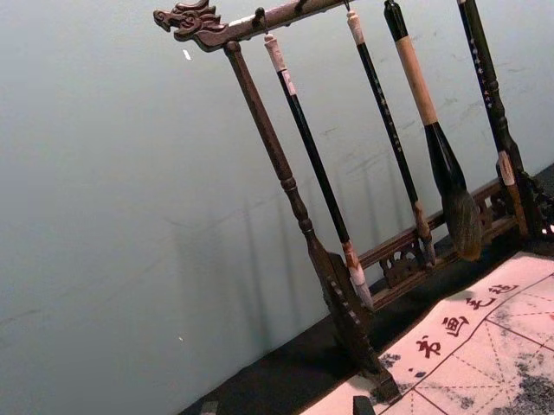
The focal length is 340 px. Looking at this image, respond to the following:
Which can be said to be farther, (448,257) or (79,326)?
(79,326)

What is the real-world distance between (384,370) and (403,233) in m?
0.119

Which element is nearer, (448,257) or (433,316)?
(433,316)

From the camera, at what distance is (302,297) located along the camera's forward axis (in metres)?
0.410

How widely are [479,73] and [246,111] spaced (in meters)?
0.225

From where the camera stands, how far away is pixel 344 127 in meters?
0.412

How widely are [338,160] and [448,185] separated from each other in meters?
0.145

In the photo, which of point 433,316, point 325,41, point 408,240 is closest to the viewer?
point 433,316

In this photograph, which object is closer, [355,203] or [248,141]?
[248,141]

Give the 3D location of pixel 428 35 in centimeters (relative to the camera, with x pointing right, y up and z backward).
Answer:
(19.5, 21.7, -43.8)

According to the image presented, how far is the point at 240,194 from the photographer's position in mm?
382

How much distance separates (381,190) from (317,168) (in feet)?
0.544

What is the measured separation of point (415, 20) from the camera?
0.431 metres

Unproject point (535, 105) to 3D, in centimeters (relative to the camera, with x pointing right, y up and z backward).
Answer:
(38.1, 14.5, -50.1)

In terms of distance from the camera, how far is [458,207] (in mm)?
293

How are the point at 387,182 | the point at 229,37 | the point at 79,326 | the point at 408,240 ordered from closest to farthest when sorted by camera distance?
the point at 229,37, the point at 408,240, the point at 79,326, the point at 387,182

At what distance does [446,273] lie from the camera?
1.048 ft

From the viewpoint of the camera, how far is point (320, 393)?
0.868 feet

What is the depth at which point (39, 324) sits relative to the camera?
33.2 cm

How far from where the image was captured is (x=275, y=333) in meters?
0.403

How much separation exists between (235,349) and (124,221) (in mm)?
190

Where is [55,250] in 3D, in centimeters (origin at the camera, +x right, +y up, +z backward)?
(-21.8, -4.7, -33.2)

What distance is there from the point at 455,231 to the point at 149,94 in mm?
321
